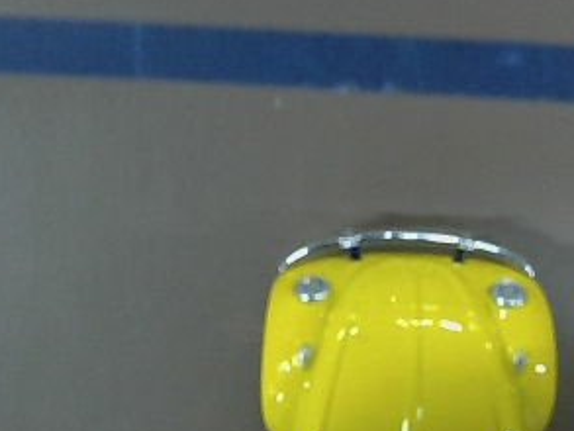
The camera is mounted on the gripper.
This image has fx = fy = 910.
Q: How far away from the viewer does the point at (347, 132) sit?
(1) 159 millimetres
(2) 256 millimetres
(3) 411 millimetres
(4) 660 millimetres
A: (1)
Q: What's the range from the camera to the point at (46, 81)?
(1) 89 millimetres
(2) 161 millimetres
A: (2)
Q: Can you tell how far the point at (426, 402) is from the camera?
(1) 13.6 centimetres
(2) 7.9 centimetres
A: (1)
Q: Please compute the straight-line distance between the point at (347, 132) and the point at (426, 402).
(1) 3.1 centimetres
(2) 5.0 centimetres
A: (2)
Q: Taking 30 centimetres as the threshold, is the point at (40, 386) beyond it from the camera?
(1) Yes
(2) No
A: (2)
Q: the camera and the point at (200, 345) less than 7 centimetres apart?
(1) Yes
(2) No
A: (2)
